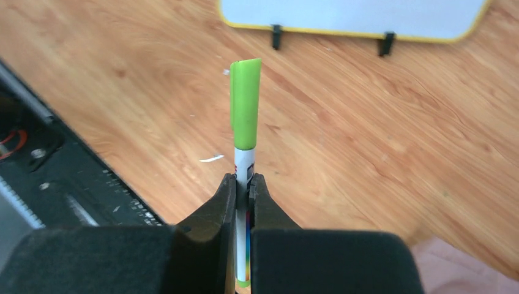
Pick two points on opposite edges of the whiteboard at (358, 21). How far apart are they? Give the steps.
True span ≈ 33.9 cm
Opposite edges: (224, 21), (477, 21)
Span in pixels = 477 − 224 = 253 px
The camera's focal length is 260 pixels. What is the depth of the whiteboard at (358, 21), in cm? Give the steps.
Distance = focal length × true span / span in pixels = 260 × 33.9 / 253 = 34.8 cm
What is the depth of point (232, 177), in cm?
13.6
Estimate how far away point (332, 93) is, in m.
0.387
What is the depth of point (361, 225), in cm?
35.1
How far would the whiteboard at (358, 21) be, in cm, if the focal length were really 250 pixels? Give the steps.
Distance = focal length × true span / span in pixels = 250 × 33.9 / 253 = 33.5 cm
